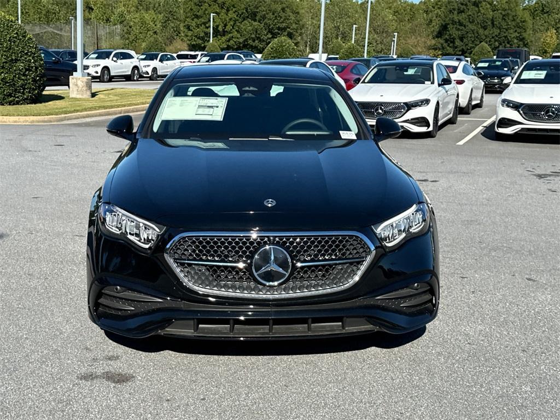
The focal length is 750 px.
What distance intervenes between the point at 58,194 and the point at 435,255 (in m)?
5.53

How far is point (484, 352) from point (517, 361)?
0.19m

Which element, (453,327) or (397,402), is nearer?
(397,402)

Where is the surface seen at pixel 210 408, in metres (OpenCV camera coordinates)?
(-0.32, 0.91, 3.43)

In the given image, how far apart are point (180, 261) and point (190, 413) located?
712 mm

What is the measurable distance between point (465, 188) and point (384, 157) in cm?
478

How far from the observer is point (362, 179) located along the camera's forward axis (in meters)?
4.24

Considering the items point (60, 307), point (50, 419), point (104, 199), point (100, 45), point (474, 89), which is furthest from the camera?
point (100, 45)

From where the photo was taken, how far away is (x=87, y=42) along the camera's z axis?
58.1 metres

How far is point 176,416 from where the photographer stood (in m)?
3.35

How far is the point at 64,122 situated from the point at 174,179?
44.6ft

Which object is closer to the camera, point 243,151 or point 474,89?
point 243,151

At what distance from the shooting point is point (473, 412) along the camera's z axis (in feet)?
11.3

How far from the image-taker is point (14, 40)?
18.5m

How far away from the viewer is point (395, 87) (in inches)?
592

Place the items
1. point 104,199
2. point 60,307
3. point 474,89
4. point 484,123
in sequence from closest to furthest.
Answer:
1. point 104,199
2. point 60,307
3. point 484,123
4. point 474,89

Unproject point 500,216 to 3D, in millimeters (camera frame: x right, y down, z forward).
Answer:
(2266, 65, 7730)

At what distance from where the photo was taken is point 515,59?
125 ft

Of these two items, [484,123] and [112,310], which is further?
[484,123]

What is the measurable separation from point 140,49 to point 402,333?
248ft

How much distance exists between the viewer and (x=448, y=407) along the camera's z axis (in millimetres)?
3475

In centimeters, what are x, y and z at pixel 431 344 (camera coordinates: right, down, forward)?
(85, 76, 422)

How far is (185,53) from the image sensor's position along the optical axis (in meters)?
47.7
